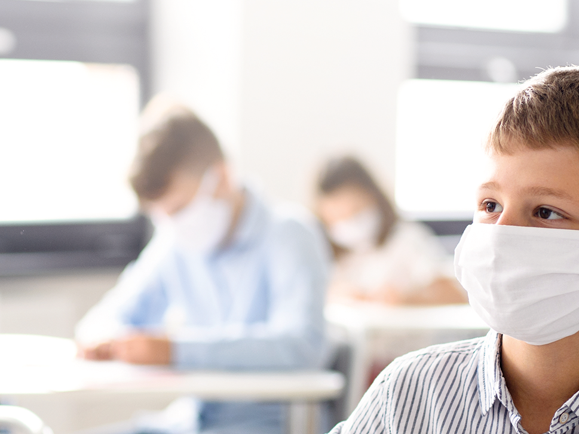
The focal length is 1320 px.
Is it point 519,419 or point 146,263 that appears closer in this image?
point 519,419

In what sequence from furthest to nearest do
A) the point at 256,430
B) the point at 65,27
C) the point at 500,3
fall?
the point at 500,3, the point at 65,27, the point at 256,430

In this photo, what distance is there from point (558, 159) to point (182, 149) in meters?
1.91

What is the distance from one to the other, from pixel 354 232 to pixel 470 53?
1.45 meters

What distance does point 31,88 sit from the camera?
4.34 meters

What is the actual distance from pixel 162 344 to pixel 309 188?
1564mm

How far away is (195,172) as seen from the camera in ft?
10.1

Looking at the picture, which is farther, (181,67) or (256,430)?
(181,67)

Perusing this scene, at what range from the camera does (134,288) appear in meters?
3.37

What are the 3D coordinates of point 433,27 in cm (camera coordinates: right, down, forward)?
(57, -75, 526)

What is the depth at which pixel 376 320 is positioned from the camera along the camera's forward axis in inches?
146

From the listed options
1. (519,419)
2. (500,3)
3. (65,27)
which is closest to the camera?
(519,419)

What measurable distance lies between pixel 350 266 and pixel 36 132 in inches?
44.5

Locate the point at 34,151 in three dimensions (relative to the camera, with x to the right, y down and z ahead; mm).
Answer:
(-845, -215, 4343)

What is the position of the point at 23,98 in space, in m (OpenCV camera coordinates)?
(-0.88, -0.39, 4.33)

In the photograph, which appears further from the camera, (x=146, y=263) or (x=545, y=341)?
(x=146, y=263)

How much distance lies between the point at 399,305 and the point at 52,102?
1.36 m

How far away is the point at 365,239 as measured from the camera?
4.21 m

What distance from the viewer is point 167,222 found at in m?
3.19

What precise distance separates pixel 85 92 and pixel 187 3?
0.46m

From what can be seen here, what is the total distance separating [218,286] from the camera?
10.6 ft

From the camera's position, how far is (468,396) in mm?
1262

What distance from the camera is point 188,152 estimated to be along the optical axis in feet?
10.0
